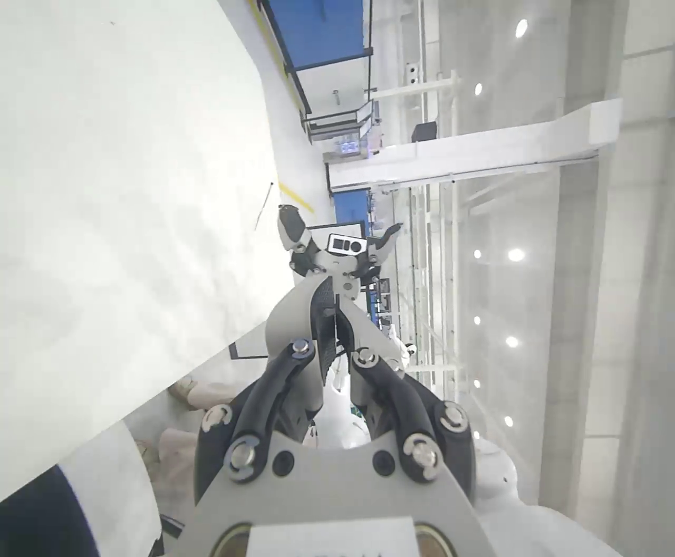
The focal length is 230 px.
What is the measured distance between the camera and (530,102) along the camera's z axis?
2553 mm

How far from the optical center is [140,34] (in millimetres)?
254

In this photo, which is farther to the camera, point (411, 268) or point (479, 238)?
point (411, 268)

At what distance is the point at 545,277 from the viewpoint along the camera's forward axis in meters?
2.648

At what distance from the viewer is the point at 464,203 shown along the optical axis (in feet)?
12.675

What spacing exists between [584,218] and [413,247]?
2.438m

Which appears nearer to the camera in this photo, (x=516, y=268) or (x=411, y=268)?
(x=516, y=268)

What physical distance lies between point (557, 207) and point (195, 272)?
3.450 meters

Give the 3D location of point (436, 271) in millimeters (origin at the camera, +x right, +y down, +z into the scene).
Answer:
(2076, -162, 4432)

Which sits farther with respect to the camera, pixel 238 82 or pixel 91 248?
pixel 238 82

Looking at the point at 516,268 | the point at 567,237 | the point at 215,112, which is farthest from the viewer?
the point at 516,268

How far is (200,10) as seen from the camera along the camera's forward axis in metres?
0.364

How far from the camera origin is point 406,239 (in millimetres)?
4608

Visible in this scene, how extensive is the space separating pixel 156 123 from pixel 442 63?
15.829ft

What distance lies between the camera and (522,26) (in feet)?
8.370

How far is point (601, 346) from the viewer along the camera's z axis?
2.093 meters

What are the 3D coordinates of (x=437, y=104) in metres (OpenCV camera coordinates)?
(1.707, -2.712, 3.615)

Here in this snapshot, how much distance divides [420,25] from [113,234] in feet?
15.940

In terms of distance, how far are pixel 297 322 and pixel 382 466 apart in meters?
0.056

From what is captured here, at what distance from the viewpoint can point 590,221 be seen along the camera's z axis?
2.191 meters

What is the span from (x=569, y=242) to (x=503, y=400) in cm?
234.9

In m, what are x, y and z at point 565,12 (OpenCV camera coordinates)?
(2.224, -2.496, 2.180)

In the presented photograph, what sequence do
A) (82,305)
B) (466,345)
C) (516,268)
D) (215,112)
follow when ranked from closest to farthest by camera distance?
1. (82,305)
2. (215,112)
3. (516,268)
4. (466,345)
